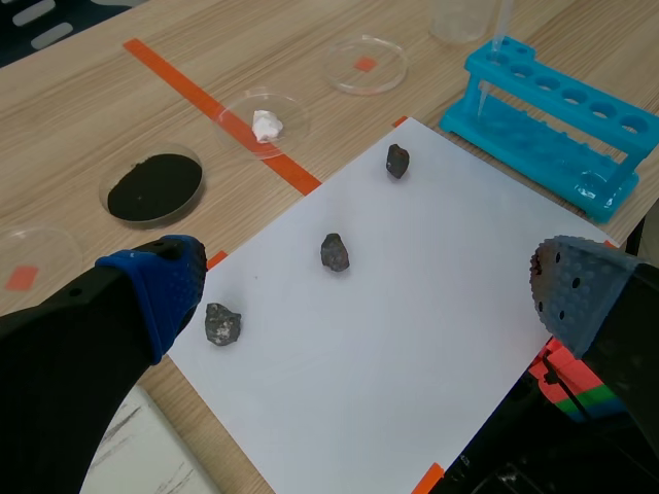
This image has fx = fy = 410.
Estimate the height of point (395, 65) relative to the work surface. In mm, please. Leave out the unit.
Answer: 0
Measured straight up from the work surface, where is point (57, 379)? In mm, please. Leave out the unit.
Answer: 205
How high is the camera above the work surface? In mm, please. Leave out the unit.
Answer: 271
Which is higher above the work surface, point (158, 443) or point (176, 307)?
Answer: point (176, 307)
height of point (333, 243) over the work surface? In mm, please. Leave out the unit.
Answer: 23
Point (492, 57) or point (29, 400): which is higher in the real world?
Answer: point (29, 400)
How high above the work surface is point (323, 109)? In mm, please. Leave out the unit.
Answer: 0
